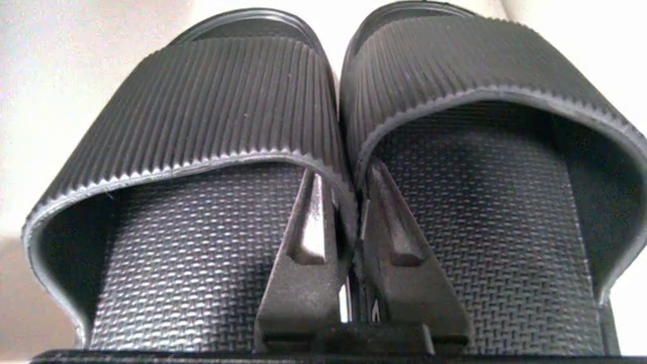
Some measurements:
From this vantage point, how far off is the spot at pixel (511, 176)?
About 14.5 cm
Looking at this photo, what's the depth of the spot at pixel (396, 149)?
About 14.9 cm
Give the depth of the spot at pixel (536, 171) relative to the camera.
About 14.5 cm
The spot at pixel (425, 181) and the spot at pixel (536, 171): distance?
About 5.0 cm
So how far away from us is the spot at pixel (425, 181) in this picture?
About 14.4 cm
